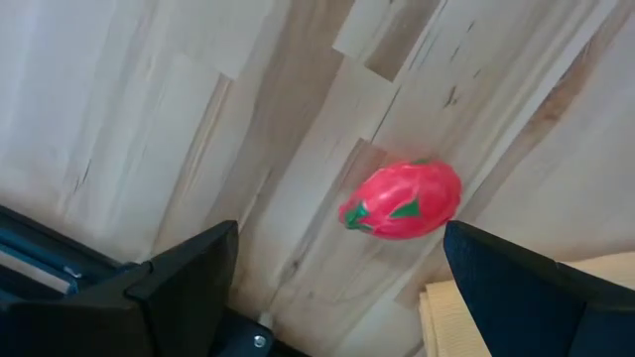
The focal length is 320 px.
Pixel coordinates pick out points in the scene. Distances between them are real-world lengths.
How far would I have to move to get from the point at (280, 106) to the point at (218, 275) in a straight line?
5.6 in.

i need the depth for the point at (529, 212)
8.6 in.

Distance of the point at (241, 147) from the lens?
8.7 in.

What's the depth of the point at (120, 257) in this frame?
10.1 in.

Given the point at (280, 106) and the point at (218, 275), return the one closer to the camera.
The point at (218, 275).

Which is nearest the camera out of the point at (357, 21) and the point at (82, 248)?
The point at (357, 21).

